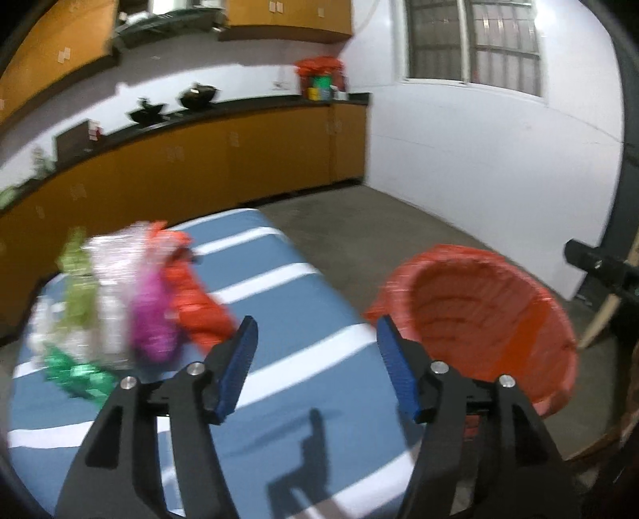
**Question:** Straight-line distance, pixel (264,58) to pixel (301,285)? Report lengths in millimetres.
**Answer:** Best guess: 2294 mm.

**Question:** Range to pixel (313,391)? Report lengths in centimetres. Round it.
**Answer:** 18 cm or so.

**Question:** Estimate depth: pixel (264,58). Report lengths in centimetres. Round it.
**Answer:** I'd estimate 159 cm.

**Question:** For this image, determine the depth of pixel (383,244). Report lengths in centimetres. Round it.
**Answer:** 133 cm from the camera.

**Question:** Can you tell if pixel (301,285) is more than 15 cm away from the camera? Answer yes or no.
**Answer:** Yes.

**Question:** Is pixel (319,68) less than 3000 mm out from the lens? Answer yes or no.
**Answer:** Yes.

